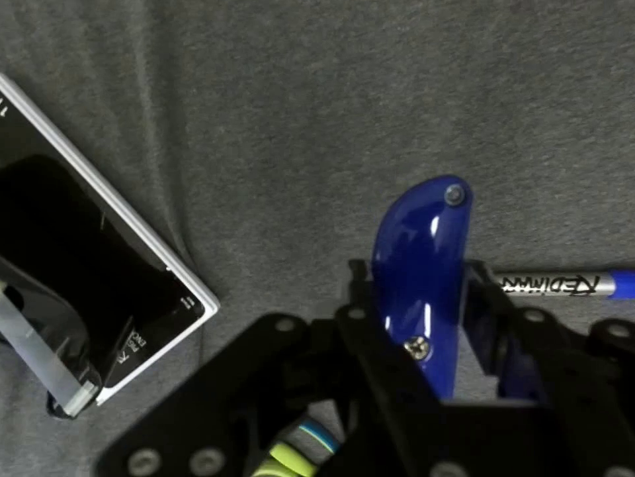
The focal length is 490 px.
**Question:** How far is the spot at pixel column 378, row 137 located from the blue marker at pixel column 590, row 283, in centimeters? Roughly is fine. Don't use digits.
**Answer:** fifteen centimetres

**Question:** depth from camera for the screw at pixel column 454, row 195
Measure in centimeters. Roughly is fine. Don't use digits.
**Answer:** fifteen centimetres

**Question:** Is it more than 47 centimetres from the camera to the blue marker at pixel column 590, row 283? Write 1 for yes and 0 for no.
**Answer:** 0

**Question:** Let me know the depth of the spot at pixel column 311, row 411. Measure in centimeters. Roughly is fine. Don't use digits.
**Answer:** thirty-five centimetres

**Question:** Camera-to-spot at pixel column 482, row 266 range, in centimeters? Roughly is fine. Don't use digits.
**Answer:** sixteen centimetres

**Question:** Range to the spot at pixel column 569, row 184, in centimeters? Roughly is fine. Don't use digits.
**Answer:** twenty-eight centimetres

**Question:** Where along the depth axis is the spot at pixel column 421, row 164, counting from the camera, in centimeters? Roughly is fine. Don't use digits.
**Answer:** twenty-nine centimetres

